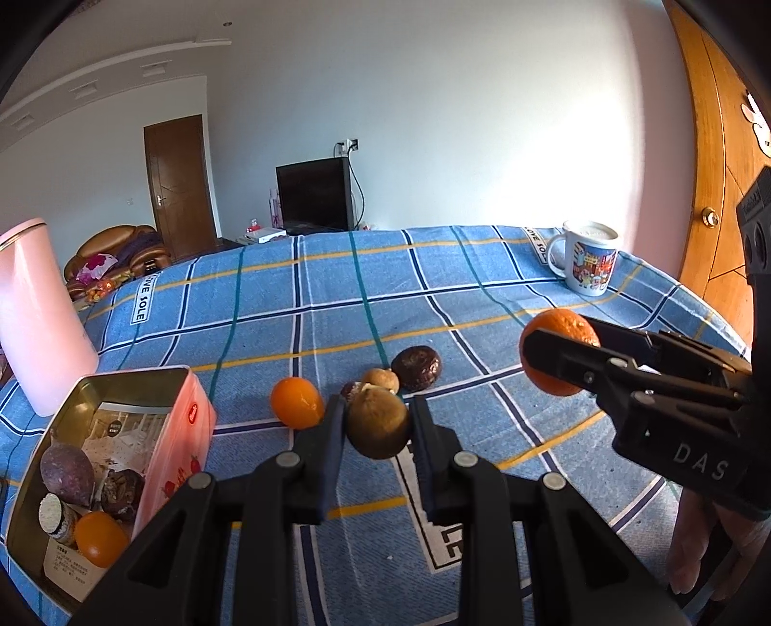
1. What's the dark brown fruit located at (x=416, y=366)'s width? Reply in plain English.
Width-wise, the dark brown fruit located at (x=416, y=366) comes in at 3 centimetres.
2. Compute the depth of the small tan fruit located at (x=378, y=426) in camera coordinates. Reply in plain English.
The distance from the camera to the small tan fruit located at (x=378, y=426) is 10 centimetres.
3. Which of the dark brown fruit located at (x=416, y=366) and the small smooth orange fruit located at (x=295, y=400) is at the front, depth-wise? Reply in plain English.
Between the dark brown fruit located at (x=416, y=366) and the small smooth orange fruit located at (x=295, y=400), the one more in the foreground is the small smooth orange fruit.
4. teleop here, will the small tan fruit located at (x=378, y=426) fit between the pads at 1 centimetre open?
Nope.
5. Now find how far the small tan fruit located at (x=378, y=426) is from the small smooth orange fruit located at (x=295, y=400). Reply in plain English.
As the crow flies, the small smooth orange fruit located at (x=295, y=400) to the small tan fruit located at (x=378, y=426) is 10 centimetres.
